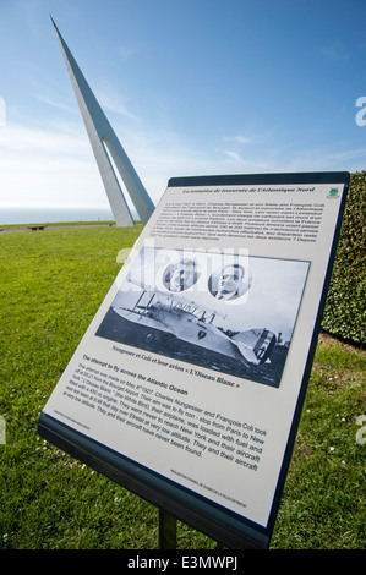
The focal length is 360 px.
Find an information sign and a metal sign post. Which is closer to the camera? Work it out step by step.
Information sign: at (208, 349), depth ≈ 73.8 cm
Metal sign post: at (167, 531), depth ≈ 81.8 cm
Depths: 73.8 < 81.8
Answer: information sign
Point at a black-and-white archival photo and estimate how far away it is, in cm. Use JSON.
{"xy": [211, 311], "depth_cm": 78.2}
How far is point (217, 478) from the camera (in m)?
0.628
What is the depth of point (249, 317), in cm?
73.8
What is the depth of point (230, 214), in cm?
90.4
